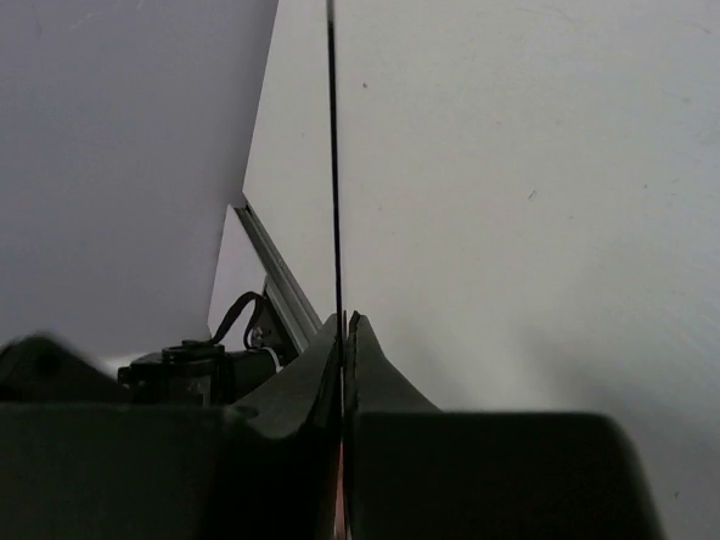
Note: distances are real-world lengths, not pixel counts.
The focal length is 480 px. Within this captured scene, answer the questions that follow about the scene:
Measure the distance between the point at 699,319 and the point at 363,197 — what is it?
25.7 cm

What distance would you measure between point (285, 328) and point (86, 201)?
336 mm

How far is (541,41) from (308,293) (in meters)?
0.305

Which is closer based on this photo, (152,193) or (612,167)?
(612,167)

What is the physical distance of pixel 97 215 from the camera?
2.098 feet

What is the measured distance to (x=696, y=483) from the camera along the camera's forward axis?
0.175 metres

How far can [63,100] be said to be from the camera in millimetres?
555

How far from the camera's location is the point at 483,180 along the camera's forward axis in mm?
272

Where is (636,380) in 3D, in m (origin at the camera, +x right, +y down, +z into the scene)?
(0.115, 0.046, 0.194)

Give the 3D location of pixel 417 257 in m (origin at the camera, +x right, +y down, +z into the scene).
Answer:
(0.039, -0.009, 0.323)

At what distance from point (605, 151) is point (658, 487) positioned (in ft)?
0.467

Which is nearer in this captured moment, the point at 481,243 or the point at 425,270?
the point at 481,243

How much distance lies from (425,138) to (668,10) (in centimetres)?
15.4

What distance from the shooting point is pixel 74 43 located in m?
0.532

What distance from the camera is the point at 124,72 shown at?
566 mm

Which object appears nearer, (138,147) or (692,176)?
(692,176)

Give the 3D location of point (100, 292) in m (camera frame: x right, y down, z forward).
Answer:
(-0.378, 0.033, 0.697)

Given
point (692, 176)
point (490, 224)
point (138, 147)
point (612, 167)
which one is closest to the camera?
point (692, 176)

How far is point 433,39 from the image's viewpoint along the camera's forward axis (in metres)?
0.312

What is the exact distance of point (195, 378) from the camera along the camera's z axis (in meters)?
0.416

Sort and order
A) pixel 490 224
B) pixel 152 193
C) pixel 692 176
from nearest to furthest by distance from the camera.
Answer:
pixel 692 176
pixel 490 224
pixel 152 193

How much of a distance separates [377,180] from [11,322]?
0.600 m

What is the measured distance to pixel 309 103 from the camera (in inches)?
18.76
